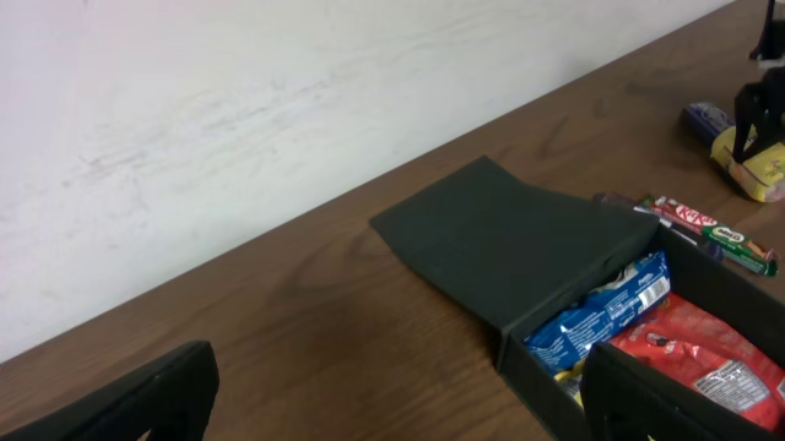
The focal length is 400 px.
1. Measured only along the gripper's pointing direction, how far away from the fingertips is the blue packet at (595, 319)? (Unit: millimetres) Tell me briefly.
The blue packet at (595, 319): 210 millimeters.
2. Ignoring left-right and up-down, how far ahead of the fingers along the gripper's pointing direction is the lid at (494, 237)? (Unit: millimetres) Tell me briefly.
329 millimeters ahead.
3. Which side would I find the blue packet at (595, 319) on relative to my fingers, left or right? Tell me briefly.
Right, no doubt.
4. Can you see if the lid at (494, 237) is left of the fingertips? Answer yes or no.
no
